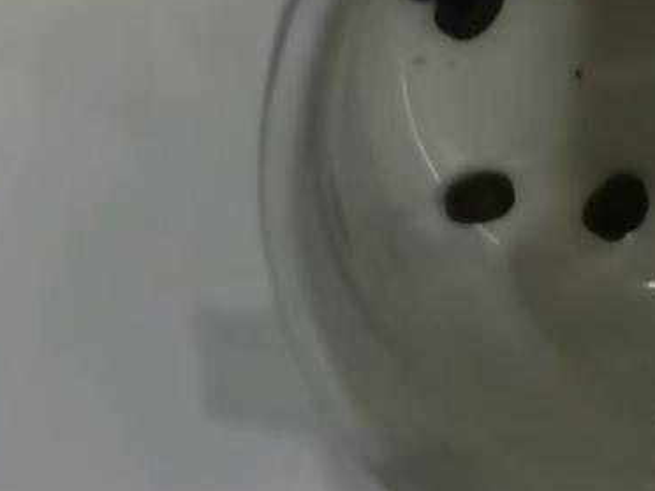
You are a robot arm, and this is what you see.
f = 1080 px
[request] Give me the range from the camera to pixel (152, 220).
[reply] 20.9 cm
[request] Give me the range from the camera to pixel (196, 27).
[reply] 19.4 cm
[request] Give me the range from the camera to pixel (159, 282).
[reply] 21.3 cm
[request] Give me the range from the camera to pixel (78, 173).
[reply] 20.8 cm
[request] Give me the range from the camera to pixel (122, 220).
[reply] 21.0 cm
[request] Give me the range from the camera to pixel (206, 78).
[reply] 19.7 cm
